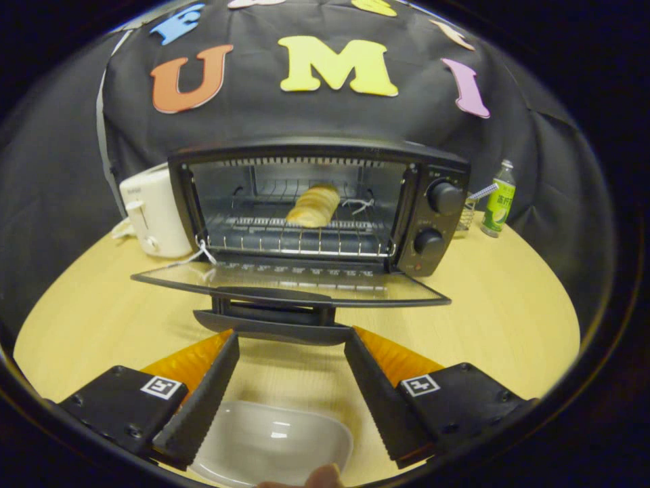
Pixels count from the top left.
Q1. Camera-to-spot at pixel column 225, row 116 range (millimetres)? No need to be exact. Just the number.
A1. 487

Q2. Of the spot at pixel column 386, row 289 and the spot at pixel column 227, row 355, which one is farther from the camera?
A2. spot at pixel column 386, row 289

Q3. nearer the camera? the spot at pixel column 176, row 377 or the spot at pixel column 248, row 326
A3. spot at pixel column 176, row 377

Q4. I want to know how far the spot at pixel column 288, row 126 is from the spot at pixel column 227, row 355. I need it in millimetres. No need to be exact. Just the number.
A4. 612

Q5. What's the camera's distance to the spot at pixel column 324, row 115 (millimetres)? No need to be exact. Just the number.
A5. 514

Q6. Find the real distance, not the image one, between the spot at pixel column 225, row 116 and the spot at pixel column 386, row 289. I need it in millimetres. No need to be exact. Just the number.
A6. 641

